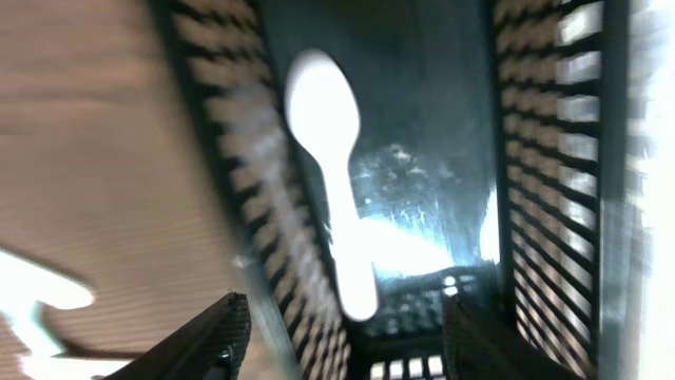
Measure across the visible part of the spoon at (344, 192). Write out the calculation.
True size ≈ 15.6 cm
Edge pixels: (304, 51), (377, 305)
Size in the image = √((377 - 304)² + (305 - 51)²) = 264 px
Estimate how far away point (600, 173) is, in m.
0.105
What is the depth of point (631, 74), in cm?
9.0
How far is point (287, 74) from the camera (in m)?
0.173
